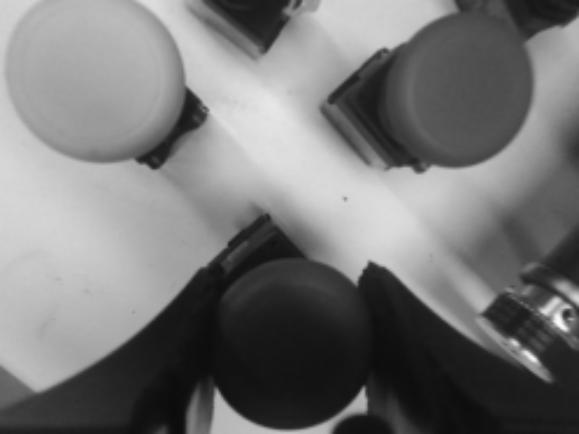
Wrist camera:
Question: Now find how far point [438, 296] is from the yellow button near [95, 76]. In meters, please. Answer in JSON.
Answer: {"result_m": 0.164}

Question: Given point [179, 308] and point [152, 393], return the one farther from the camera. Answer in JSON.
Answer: {"result": "point [179, 308]"}

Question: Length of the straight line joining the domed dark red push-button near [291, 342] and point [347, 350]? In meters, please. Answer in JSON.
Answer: {"result_m": 0.013}

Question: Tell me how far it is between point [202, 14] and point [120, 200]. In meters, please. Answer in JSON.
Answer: {"result_m": 0.078}

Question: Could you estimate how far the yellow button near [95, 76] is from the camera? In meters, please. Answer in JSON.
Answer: {"result_m": 0.099}

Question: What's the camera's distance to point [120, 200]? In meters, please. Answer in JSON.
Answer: {"result_m": 0.176}

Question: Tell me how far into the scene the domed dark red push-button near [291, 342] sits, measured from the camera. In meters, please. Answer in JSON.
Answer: {"result_m": 0.101}

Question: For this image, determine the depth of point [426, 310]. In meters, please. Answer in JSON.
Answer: {"result_m": 0.096}

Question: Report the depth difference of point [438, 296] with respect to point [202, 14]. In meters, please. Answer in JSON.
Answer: {"result_m": 0.033}

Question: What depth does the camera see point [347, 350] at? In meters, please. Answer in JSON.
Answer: {"result_m": 0.102}

